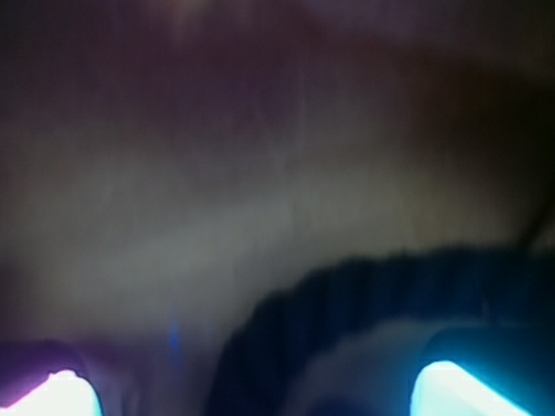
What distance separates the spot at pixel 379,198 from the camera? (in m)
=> 0.118
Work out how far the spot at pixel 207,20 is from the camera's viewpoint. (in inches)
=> 4.7
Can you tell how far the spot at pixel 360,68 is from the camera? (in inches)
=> 4.8
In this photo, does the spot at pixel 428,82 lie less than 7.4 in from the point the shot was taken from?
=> yes
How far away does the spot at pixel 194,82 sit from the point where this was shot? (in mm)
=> 117
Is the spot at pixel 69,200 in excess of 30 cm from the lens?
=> no
